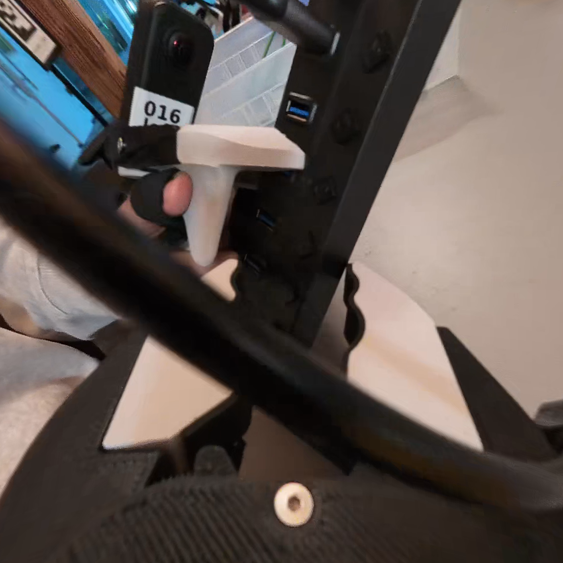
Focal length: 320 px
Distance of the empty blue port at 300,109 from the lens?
around 121mm
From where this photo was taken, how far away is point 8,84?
around 4024mm
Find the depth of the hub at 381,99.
around 97mm
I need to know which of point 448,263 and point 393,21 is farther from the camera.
point 448,263
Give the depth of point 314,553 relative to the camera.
around 45mm
